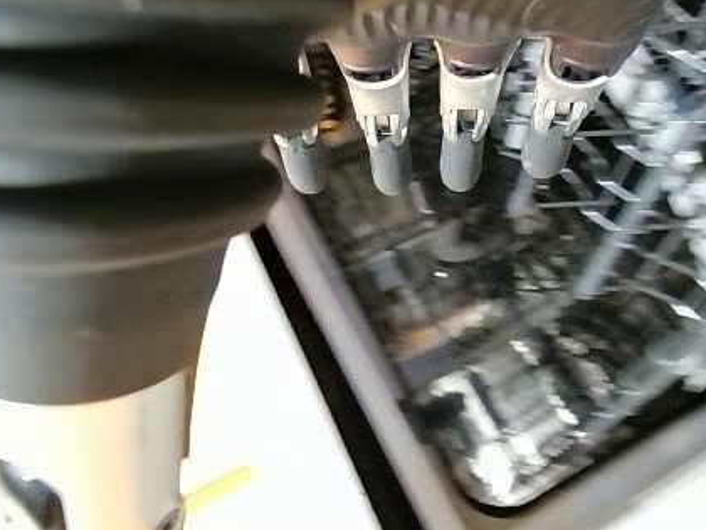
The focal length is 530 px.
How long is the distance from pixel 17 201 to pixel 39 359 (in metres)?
0.021

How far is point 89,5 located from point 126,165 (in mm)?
14

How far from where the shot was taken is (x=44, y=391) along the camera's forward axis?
0.229 ft

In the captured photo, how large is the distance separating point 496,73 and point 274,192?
0.096m

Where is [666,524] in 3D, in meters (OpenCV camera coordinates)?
(0.170, 0.140, 0.265)

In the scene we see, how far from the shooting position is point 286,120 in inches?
2.72

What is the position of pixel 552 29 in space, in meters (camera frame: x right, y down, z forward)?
(0.034, -0.040, 0.095)

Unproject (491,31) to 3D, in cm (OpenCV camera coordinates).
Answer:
(2.3, -3.8, 9.2)

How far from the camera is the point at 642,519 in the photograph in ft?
0.880

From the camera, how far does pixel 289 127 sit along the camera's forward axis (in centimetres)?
7.1

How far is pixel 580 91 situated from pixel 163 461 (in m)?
0.126

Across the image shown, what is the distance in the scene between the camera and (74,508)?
0.078 metres

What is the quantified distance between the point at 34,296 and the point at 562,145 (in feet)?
0.470

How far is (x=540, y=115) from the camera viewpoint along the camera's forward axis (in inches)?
5.96

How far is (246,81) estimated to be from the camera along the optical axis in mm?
62

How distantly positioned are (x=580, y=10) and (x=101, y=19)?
7.4cm

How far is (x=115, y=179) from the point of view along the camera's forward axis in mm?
58

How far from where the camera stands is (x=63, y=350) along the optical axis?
0.067 m
